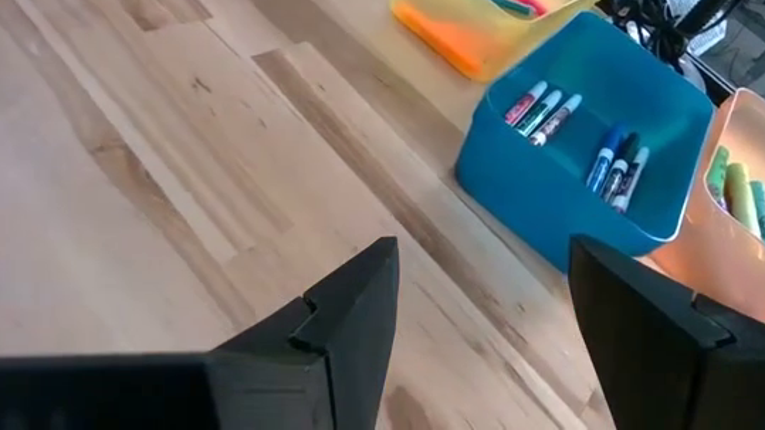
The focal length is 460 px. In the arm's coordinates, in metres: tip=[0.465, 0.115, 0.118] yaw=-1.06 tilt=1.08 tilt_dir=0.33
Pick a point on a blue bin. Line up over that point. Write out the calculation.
Blue bin: pixel (535, 196)
Where the gripper would land: (379, 387)
Error right in the picture ≈ 0.072 m
Error up in the picture ≈ 0.098 m
Picture right, in the arm's axes = (cos(yaw), sin(yaw)) = (cos(-1.06), sin(-1.06)) = (0.489, -0.872)
Picture up, in the arm's axes = (-sin(yaw), cos(yaw)) = (0.872, 0.489)
Move = error right × picture right + error up × picture up = 0.072 × (0.489, -0.872) + 0.098 × (0.872, 0.489) = (0.121, -0.015) m
New position = tip + move = (0.465, 0.115) + (0.121, -0.015) = (0.586, 0.100) m
Length of the move = √(0.121² + (-0.015)²) = 0.122 m
Lined up before the move (within 0.02 m)? 0.122 ≥ 0.02, so no
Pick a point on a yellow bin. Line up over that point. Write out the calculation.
Yellow bin: pixel (440, 36)
Where the gripper would land: (379, 387)
Error right in the picture ≈ 0.021 m
Error up in the picture ≈ 0.253 m
Picture right, in the arm's axes = (cos(yaw), sin(yaw)) = (cos(-1.06), sin(-1.06)) = (0.489, -0.872)
Picture up, in the arm's axes = (-sin(yaw), cos(yaw)) = (0.872, 0.489)
Move = error right × picture right + error up × picture up = 0.021 × (0.489, -0.872) + 0.253 × (0.872, 0.489) = (0.231, 0.105) m
New position = tip + move = (0.465, 0.115) + (0.231, 0.105) = (0.696, 0.220) m
Length of the move = √(0.231² + 0.105²) = 0.254 m
Lined up before the move (within 0.02 m)? 0.254 ≥ 0.02, so no
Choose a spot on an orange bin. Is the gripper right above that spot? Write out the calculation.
Orange bin: pixel (721, 280)
Where the gripper would land: (379, 387)
Error right in the picture ≈ 0.216 m
Error up in the picture ≈ 0.080 m
Picture right, in the arm's axes = (cos(yaw), sin(yaw)) = (cos(-1.06), sin(-1.06)) = (0.489, -0.872)
Picture up, in the arm's axes = (-sin(yaw), cos(yaw)) = (0.872, 0.489)
Move = error right × picture right + error up × picture up = 0.216 × (0.489, -0.872) + 0.080 × (0.872, 0.489) = (0.175, -0.149) m
New position = tip + move = (0.465, 0.115) + (0.175, -0.149) = (0.640, -0.034) m
Length of the move = √(0.175² + (-0.149)²) = 0.230 m
Lined up (within 0.02 m)? 0.230 ≥ 0.02, so no
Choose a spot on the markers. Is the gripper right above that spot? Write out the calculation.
Markers: pixel (541, 112)
Where the gripper would land: (379, 387)
Error right in the picture ≈ 0.106 m
Error up in the picture ≈ 0.205 m
Picture right, in the arm's axes = (cos(yaw), sin(yaw)) = (cos(-1.06), sin(-1.06)) = (0.489, -0.872)
Picture up, in the arm's axes = (-sin(yaw), cos(yaw)) = (0.872, 0.489)
Move = error right × picture right + error up × picture up = 0.106 × (0.489, -0.872) + 0.205 × (0.872, 0.489) = (0.231, 0.008) m
New position = tip + move = (0.465, 0.115) + (0.231, 0.008) = (0.696, 0.123) m
Length of the move = √(0.231² + 0.008²) = 0.231 m
Lined up (within 0.02 m)? 0.231 ≥ 0.02, so no
